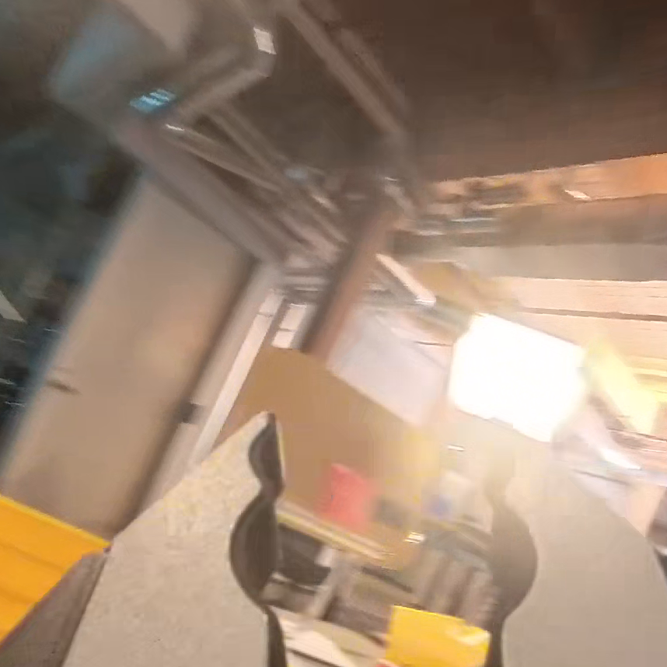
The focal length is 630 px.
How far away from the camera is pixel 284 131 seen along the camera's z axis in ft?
14.239

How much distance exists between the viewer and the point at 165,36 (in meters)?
3.162

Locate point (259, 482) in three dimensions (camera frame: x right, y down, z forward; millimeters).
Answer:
(-13, 27, 106)

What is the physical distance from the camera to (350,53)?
3.596m

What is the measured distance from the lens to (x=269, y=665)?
69 mm

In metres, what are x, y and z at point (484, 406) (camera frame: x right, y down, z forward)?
(0.340, 0.173, 1.372)

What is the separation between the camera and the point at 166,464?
15.039 ft

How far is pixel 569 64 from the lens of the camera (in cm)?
310.1

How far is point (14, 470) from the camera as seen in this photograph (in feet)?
13.345

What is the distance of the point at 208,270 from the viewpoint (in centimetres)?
487.5

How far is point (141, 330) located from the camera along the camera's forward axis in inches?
180.13
